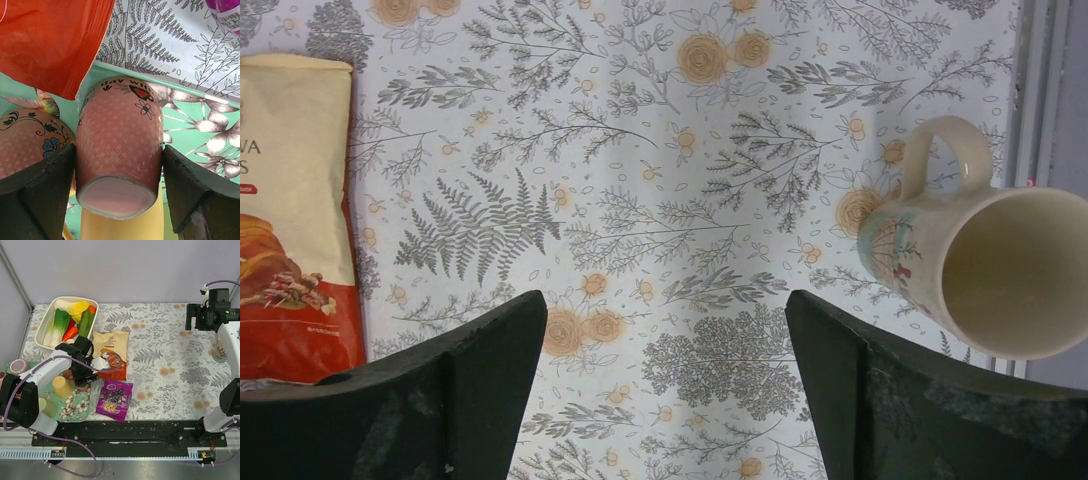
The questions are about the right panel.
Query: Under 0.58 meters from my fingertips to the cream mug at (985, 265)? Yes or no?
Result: Yes
